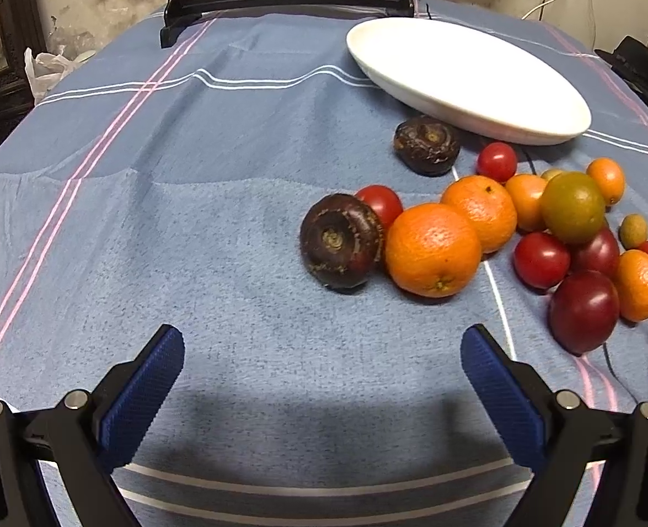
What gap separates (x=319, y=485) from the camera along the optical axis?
0.368 ft

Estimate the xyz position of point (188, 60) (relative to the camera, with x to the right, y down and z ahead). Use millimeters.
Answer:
(-153, -224, 308)

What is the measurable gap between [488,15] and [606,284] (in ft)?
2.22

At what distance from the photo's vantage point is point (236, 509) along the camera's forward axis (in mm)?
105

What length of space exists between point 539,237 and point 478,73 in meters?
0.25

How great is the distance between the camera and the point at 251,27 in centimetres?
36.7

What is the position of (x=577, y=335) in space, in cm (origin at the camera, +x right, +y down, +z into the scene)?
(12.1, 3.8, 12.6)

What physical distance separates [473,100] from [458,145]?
0.10m

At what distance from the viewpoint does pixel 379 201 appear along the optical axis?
0.533 feet

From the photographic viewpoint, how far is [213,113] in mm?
242

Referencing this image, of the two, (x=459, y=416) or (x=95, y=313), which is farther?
(x=95, y=313)

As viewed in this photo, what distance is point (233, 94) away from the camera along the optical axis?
10.27 inches

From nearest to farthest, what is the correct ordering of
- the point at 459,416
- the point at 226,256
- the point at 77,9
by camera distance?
the point at 459,416 → the point at 226,256 → the point at 77,9

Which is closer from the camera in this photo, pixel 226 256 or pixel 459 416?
pixel 459 416

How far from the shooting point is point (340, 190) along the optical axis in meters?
0.20

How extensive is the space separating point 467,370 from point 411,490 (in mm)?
55

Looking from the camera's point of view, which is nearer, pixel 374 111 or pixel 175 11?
pixel 374 111

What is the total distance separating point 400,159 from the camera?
0.22m

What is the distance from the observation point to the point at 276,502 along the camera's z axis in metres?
0.11

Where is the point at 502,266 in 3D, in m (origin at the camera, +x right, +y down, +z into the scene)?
(0.099, 0.003, 0.170)

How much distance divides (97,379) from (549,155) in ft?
1.15

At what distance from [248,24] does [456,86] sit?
0.30 meters

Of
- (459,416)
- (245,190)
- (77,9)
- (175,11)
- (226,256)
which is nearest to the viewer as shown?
(459,416)
